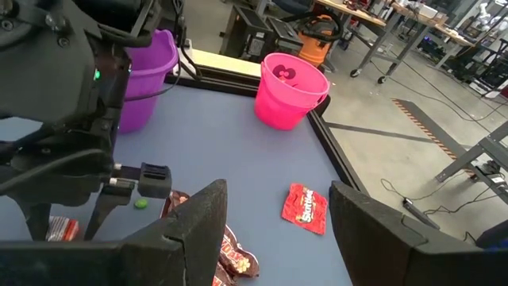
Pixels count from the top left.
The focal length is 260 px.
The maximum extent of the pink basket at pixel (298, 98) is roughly 0.171 metres.
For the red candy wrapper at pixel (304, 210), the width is 0.072 metres.
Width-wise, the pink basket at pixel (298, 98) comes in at 0.119 metres.
